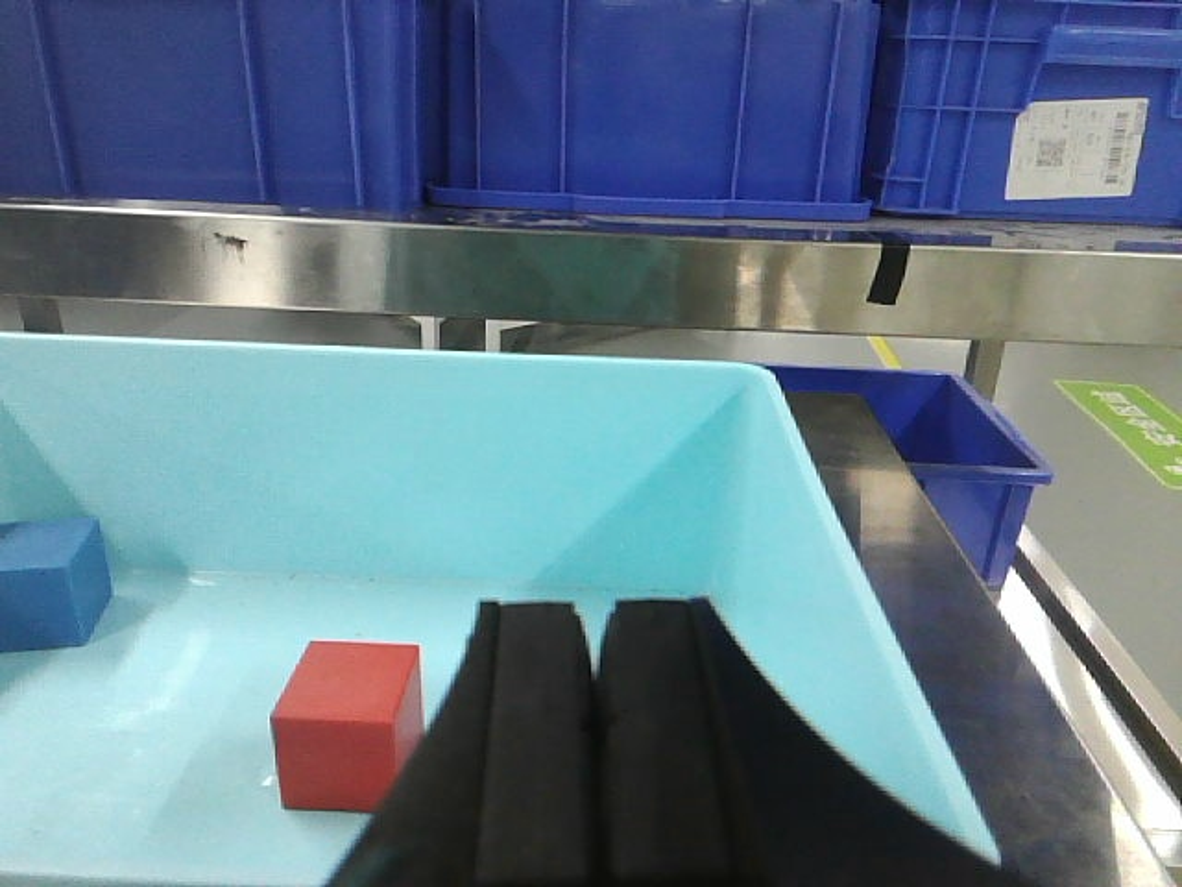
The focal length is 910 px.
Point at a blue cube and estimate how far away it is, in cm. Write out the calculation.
Location: (47, 584)
Opposite edges: (56, 520), (56, 647)
Size in pixels = 647 - 520 = 127 px
Physical size ≈ 4.7 cm
Depth = focal length * physical size / size in pixels = 910 * 4.7 / 127 = 33.7 cm
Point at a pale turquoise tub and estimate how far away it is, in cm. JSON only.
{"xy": [462, 462], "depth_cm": 36.1}
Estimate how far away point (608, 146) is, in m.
0.722
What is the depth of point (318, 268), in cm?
57.1
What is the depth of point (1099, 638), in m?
1.104
